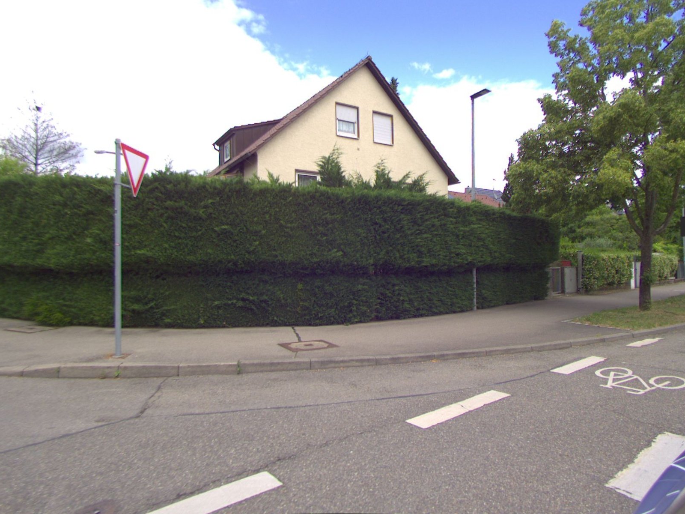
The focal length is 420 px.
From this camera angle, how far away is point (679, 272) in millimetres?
30593

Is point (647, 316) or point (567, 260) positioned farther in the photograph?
point (567, 260)

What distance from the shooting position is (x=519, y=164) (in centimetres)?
1209

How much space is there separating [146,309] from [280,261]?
2.77 m

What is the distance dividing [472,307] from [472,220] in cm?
249

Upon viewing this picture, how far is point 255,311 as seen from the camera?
28.5ft

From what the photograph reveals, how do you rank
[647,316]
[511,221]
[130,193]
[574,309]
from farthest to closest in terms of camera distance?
[511,221] → [574,309] → [647,316] → [130,193]

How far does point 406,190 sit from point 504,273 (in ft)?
18.7

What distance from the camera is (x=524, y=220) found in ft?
45.2

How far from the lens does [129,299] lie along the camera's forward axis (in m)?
8.45

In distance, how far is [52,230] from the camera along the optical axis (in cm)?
832

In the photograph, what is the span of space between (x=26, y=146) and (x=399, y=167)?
3137 cm

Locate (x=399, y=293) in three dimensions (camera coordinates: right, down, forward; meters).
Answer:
(1.35, 0.83, 10.08)

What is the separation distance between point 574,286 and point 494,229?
314 inches

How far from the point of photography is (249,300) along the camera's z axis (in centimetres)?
850

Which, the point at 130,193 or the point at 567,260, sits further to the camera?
the point at 567,260

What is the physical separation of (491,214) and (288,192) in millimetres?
6339

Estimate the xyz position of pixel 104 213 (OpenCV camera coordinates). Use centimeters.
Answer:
(-455, -79, 813)

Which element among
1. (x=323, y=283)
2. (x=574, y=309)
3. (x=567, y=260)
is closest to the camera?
(x=323, y=283)

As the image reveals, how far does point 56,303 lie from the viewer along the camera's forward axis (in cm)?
876

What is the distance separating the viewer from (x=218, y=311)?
8515mm

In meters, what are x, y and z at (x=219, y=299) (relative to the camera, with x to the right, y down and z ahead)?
(-2.45, 0.80, 8.46)

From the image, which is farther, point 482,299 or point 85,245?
point 482,299
